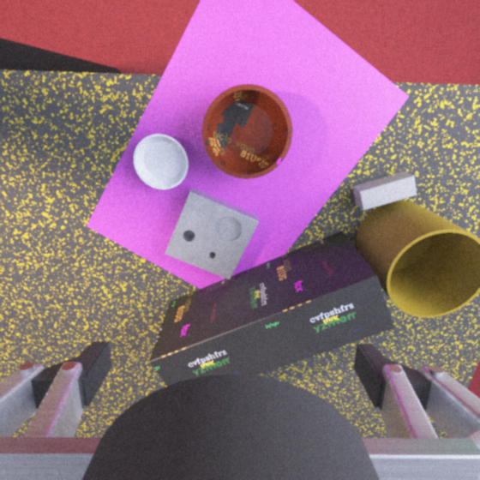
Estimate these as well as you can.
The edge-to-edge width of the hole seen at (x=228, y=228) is 29 mm.
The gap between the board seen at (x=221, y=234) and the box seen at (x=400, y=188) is 106 mm.
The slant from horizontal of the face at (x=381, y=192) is 0°.
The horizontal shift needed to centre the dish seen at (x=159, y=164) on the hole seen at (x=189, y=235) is 81 mm.
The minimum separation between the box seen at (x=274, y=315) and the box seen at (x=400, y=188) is 33 mm.
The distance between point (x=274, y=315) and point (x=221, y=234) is 110 mm.
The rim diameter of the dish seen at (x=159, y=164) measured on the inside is 51 mm.
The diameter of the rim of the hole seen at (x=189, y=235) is 13 mm.
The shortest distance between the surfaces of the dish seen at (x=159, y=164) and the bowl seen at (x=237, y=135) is 25 mm.
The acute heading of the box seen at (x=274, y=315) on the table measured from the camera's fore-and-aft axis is 64°.
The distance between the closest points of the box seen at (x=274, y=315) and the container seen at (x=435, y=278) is 7 mm.
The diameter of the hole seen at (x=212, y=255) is 8 mm.
